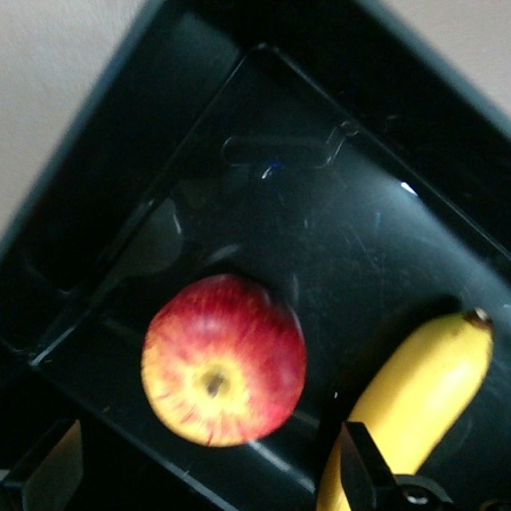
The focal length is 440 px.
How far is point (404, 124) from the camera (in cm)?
17.1
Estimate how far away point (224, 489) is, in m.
0.28
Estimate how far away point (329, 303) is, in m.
0.23
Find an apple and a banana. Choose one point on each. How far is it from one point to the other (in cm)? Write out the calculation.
Apple: at (224, 358), depth: about 17.5 cm
Banana: at (421, 390), depth: about 20.3 cm
Gap in the image plane: about 9.2 cm
Depth gap = 20.3 - 17.5 = 2.8 cm
Distance = sqrt(gap in the image plane^2 + depth gap^2) = sqrt(9.2^2 + 2.8^2) = 9.6 cm
